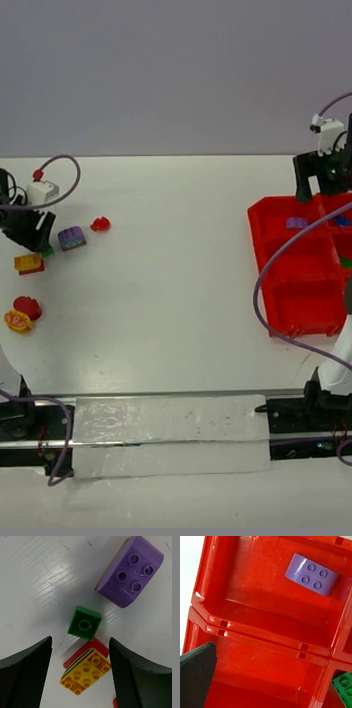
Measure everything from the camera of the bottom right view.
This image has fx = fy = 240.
Depth estimate for the green brick near (350, 693), please.
Roughly 13.1 inches

Looking at the purple brick near (311, 574), how wide is it?
Roughly 1.3 inches

I'm curious how long the purple brick near (311, 574) is.
Roughly 2.4 inches

